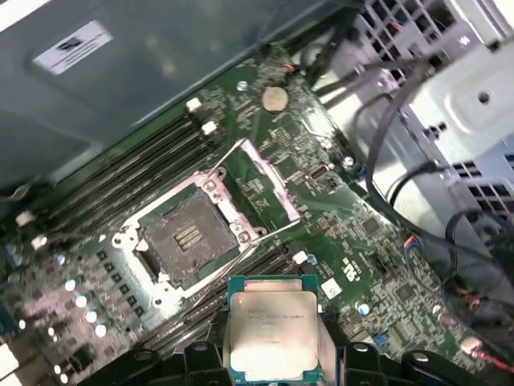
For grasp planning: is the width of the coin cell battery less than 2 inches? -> yes
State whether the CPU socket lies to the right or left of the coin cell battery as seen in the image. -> left
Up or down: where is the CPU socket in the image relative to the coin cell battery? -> down
